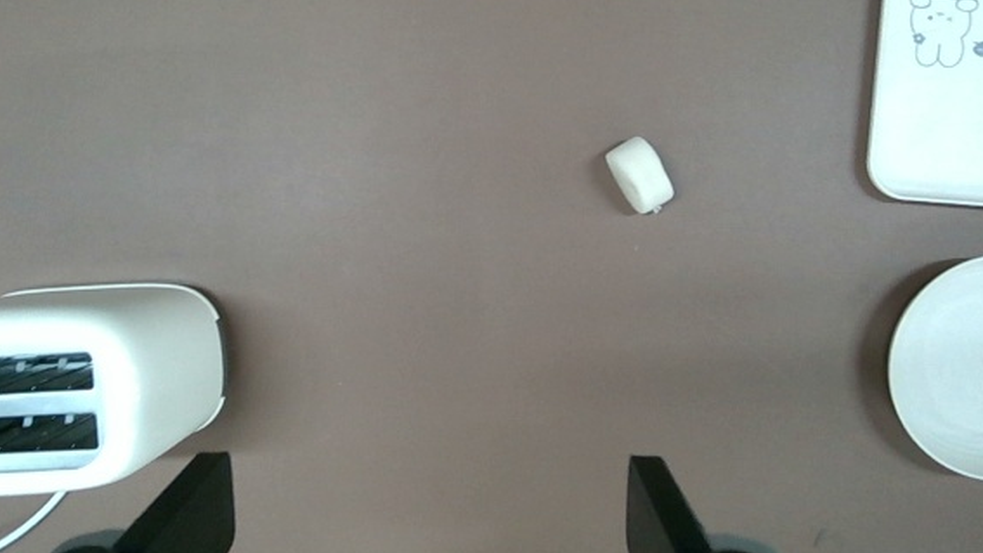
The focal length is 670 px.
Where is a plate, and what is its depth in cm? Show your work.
Position in the image: (957, 337)
Edge pixels: (955, 267), (955, 470)
Span in pixels = 470 - 267 = 203 px
Actual span ≈ 17.9 cm
Depth = focal length · actual span / span in pixels = 670 · 17.9 / 203 = 59.1 cm
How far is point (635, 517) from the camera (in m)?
0.141
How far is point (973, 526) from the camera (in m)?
0.610
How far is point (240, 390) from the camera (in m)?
0.614
